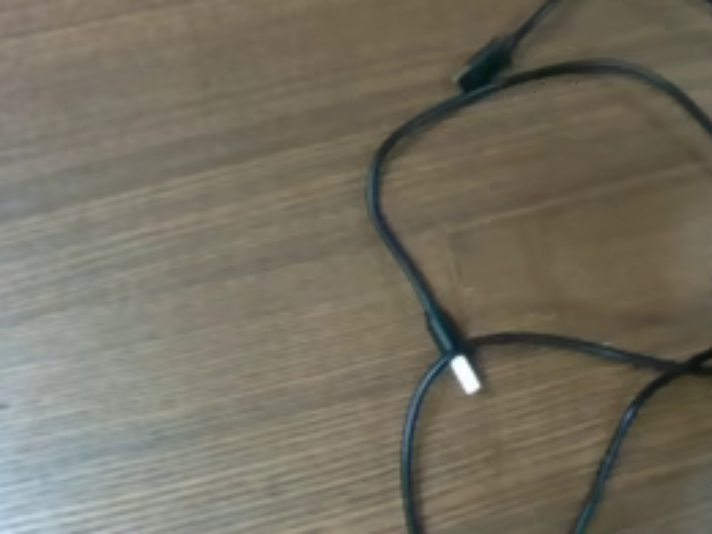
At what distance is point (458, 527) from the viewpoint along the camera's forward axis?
29.8 cm

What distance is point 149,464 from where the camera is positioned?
0.990ft

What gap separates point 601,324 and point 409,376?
0.240 feet

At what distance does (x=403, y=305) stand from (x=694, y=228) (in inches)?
4.59

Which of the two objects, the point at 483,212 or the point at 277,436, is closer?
the point at 277,436

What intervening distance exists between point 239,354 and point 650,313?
0.488 ft

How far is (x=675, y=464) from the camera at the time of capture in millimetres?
304

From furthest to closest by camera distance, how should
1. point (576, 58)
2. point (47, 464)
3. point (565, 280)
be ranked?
1. point (576, 58)
2. point (565, 280)
3. point (47, 464)

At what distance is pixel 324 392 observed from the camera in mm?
309

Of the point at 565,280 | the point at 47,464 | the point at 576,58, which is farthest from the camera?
the point at 576,58

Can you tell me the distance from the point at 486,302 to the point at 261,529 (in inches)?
4.28

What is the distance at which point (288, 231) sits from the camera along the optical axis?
0.32 m

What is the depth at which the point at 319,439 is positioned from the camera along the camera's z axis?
30.5 cm

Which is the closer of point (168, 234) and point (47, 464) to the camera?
point (47, 464)

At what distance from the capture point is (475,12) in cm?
35.0

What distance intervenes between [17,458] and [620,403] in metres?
0.20

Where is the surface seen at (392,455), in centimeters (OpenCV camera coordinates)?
(1.3, 6.4, 30.4)

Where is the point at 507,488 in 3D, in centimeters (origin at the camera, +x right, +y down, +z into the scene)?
(5.3, 7.7, 30.1)

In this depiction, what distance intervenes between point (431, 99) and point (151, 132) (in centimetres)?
10.2

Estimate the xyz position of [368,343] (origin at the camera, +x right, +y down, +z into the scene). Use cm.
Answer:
(0.5, 2.7, 31.4)

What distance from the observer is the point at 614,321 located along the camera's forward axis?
31.8 cm

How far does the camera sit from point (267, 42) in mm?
344

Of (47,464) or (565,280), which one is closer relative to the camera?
(47,464)
